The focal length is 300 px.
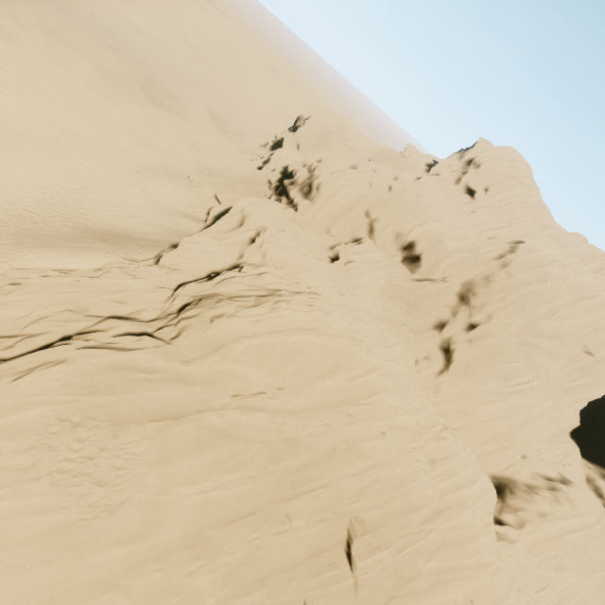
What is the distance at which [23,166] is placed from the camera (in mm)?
25000

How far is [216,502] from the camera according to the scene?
506 inches

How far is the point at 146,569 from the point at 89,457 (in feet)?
14.9

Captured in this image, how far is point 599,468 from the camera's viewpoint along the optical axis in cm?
3078

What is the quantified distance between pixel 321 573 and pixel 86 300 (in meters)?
18.6

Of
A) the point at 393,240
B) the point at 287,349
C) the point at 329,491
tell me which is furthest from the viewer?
the point at 393,240

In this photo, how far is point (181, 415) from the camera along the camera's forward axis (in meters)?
12.5

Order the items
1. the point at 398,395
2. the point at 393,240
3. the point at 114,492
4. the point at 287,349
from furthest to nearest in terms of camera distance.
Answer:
the point at 393,240 > the point at 398,395 > the point at 287,349 > the point at 114,492

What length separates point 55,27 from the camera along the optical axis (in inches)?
1388

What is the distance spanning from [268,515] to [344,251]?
65.7ft

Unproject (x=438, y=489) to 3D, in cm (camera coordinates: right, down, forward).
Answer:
(818, 1125, 1823)

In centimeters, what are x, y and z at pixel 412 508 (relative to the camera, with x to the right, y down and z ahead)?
(606, 1132, 1666)

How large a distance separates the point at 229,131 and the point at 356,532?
66.2 metres

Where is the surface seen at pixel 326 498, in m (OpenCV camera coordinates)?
(1.23, 10.01, 15.44)

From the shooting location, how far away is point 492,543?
17969 millimetres

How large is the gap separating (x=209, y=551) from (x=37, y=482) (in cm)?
736

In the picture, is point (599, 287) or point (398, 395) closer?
point (398, 395)

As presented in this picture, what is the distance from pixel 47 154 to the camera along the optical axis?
26766 millimetres

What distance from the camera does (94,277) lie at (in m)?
17.1

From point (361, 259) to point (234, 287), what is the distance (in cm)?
1353

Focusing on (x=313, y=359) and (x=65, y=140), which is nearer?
(x=313, y=359)

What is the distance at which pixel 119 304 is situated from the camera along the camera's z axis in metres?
16.1

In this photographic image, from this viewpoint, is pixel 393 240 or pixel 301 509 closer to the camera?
pixel 301 509
